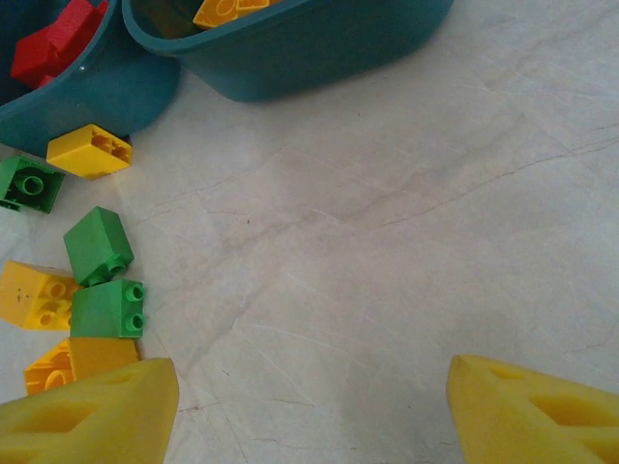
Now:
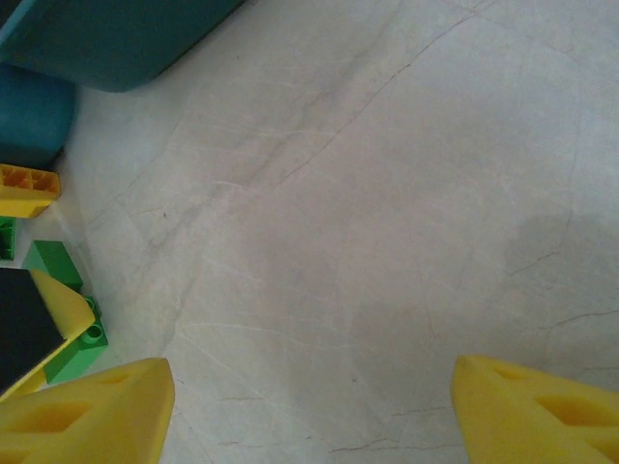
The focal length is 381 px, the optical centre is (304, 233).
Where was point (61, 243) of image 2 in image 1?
[117, 215]
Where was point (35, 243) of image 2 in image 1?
[97, 208]
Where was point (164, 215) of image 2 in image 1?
[248, 221]
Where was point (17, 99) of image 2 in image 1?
[138, 78]
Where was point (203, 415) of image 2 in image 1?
[244, 409]
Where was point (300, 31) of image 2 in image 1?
[423, 114]
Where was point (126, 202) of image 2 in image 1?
[207, 198]
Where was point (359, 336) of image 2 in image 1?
[422, 372]
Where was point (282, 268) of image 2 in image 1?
[362, 298]
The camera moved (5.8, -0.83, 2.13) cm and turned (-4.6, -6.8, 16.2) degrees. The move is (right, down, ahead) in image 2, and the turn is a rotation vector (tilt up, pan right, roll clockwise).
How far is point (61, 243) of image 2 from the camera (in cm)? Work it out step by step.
Match in image 1: (117, 215)
Lens distortion: small
Corrected for the turn = (117, 215) rotated by (4.6, 6.8, -16.2) degrees = (168, 231)
Shift in x = 168 - 61 = 107 px
Pixels from centre = 168 - 304 = -136 px
Depth = (focal length * move right - pixels from centre * move ahead) / shift = (381 * 5.8 - (-136) * 2.13) / 107 = (2209.8 - (-289.68)) / 107 = 2499.48 / 107 = 23.4 cm
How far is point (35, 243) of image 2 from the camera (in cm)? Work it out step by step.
Match in image 1: (97, 208)
Lens distortion: small
Corrected for the turn = (97, 208) rotated by (4.6, 6.8, -16.2) degrees = (148, 229)
Shift in x = 148 - 35 = 113 px
Pixels from centre = 148 - 304 = -156 px
Depth = (focal length * move right - pixels from centre * move ahead) / shift = (381 * 5.8 - (-156) * 2.13) / 113 = (2209.8 - (-332.28)) / 113 = 2542.08 / 113 = 22.5 cm
